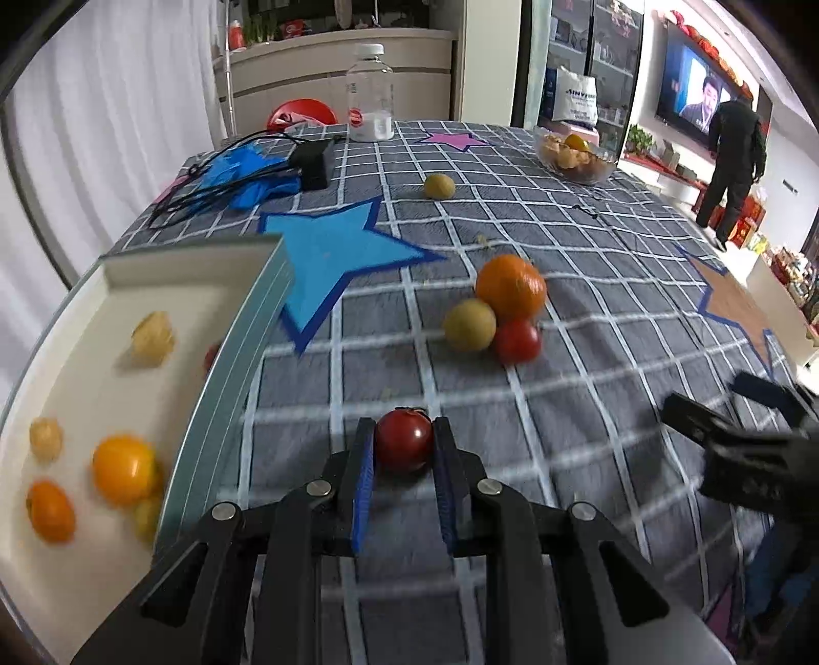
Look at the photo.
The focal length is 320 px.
Question: What horizontal direction, left or right, takes the red tomato at (516, 342) to the tray at (217, 292) in this picture?
A: right B: left
Answer: B: left

Question: What camera-frame translation would place the small yellow-green fruit at (470, 324) exactly where the tangerine at (510, 285) is (left/right, up/down, forward/back)?
A: right by 1 inch, then down by 1 inch, then forward by 0 inches B: right by 1 inch, then up by 1 inch, then forward by 0 inches C: left by 1 inch, then up by 1 inch, then forward by 0 inches D: left by 1 inch, then down by 1 inch, then forward by 0 inches
Answer: B: right by 1 inch, then up by 1 inch, then forward by 0 inches

Question: Would the gripper, opening to 0.4 inches, be too small for the small yellow-green fruit at (470, 324)?
A: No B: Yes
Answer: B: Yes

